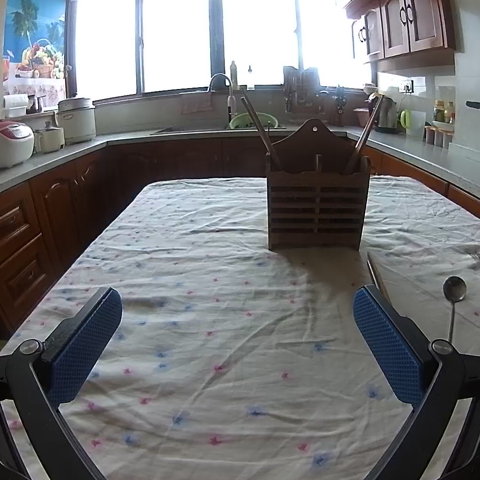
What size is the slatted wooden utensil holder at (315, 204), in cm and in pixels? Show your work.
Physical size ≈ 19.1 cm
Edges: (317, 119), (319, 246)
Size in the image = sqrt((319 - 317)^2 + (246 - 119)^2) = 127 px
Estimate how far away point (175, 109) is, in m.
2.026
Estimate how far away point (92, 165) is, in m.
1.417
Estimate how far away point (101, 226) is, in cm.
152.7
